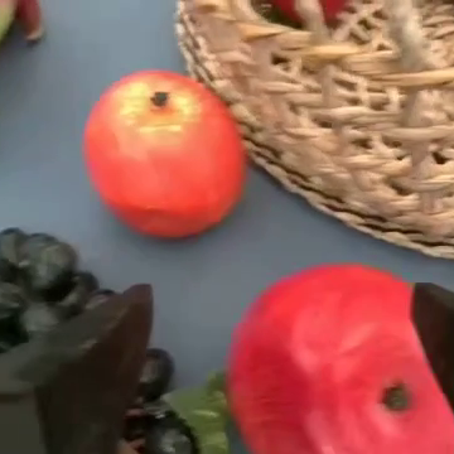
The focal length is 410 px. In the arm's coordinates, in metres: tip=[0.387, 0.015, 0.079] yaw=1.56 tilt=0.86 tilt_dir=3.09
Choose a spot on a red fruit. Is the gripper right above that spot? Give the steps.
Red fruit: at (163, 145)
Spot straight below the gripper: (272, 322)
Error right in the image ≈ -0.042 m
Error up in the image ≈ 0.073 m
Image right, in the arm's axes = (cos(yaw), sin(yaw)) = (cos(1.56), sin(1.56)) = (0.011, 1.000)
Image up, in the arm's axes = (-sin(yaw), cos(yaw)) = (-1.000, 0.011)
Move = error right × image right + error up × image up = -0.042 × (0.011, 1.000) + 0.073 × (-1.000, 0.011) = (-0.073, -0.041) m
New position = tip + move = (0.387, 0.015) + (-0.073, -0.041) = (0.314, -0.026) m
Length of the move = √((-0.073)² + (-0.041)²) = 0.084 m
Lined up (within 0.02 m)? 0.084 ≥ 0.02, so no
